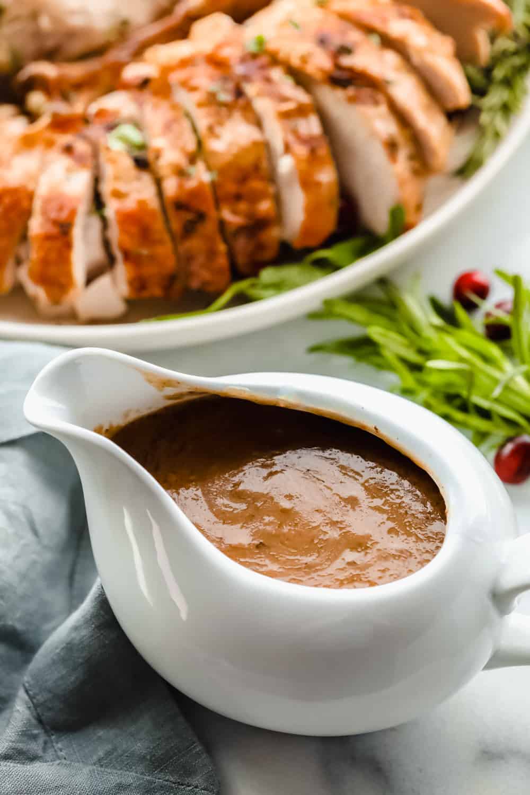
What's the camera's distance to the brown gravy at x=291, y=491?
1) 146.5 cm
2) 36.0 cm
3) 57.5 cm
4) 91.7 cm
2)
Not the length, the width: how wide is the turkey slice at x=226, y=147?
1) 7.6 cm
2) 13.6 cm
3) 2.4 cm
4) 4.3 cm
3)
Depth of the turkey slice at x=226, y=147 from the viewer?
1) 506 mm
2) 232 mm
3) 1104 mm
1)
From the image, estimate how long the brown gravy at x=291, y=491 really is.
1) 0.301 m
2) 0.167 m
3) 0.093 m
3)
